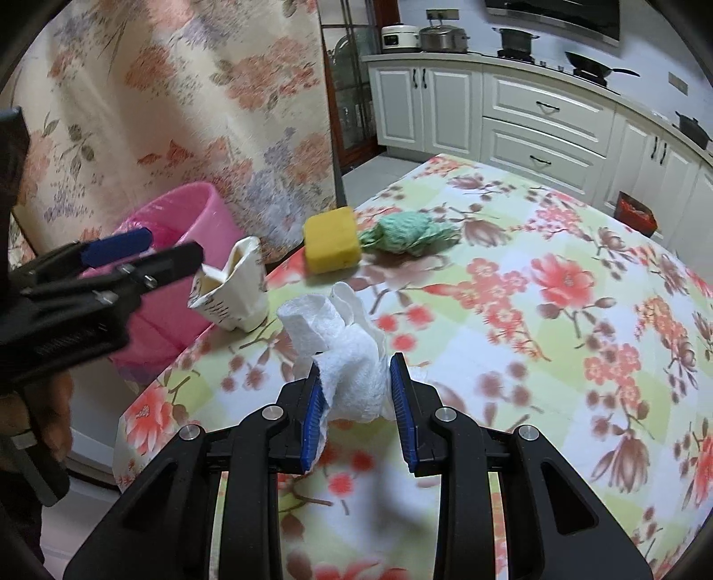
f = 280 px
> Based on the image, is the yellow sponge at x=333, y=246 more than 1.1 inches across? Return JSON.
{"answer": true}
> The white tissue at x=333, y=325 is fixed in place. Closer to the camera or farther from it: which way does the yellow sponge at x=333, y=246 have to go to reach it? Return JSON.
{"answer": "closer"}
